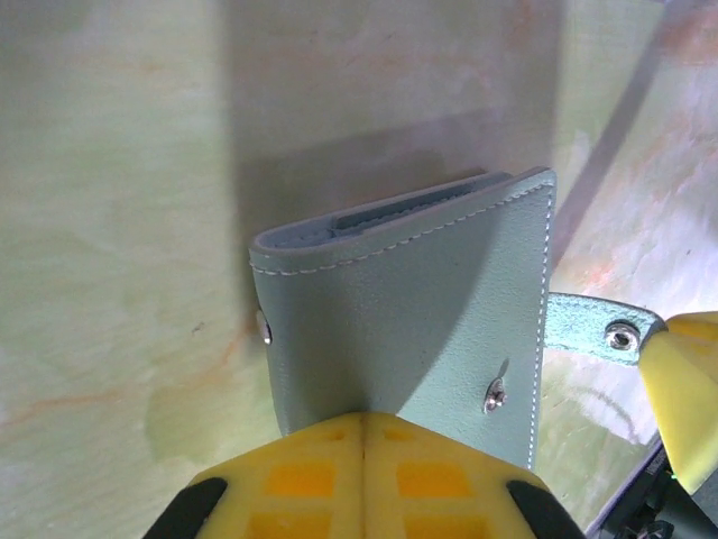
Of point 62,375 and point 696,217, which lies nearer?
point 62,375

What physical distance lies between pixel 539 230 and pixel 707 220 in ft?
0.84

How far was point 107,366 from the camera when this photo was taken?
0.227ft

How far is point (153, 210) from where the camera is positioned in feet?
0.22

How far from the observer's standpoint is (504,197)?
9.5 centimetres

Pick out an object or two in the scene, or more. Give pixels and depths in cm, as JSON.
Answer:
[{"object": "card holder", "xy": [404, 314], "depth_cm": 8.6}]

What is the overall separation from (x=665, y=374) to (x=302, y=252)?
4.58 inches

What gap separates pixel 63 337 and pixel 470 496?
0.06 meters

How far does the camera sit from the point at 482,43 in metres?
0.10

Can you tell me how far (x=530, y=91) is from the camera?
0.12 metres

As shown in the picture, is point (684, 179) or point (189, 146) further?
point (684, 179)

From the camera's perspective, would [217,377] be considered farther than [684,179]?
No

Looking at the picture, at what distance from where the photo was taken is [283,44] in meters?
0.07

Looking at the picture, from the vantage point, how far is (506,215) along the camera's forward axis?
97 millimetres

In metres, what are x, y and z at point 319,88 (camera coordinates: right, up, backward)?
(-0.007, 0.033, -0.079)

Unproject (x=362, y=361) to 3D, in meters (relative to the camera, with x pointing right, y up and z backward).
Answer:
(0.001, -0.017, -0.083)

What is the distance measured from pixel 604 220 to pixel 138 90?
0.568 feet

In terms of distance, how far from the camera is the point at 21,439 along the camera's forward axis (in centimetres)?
6.4
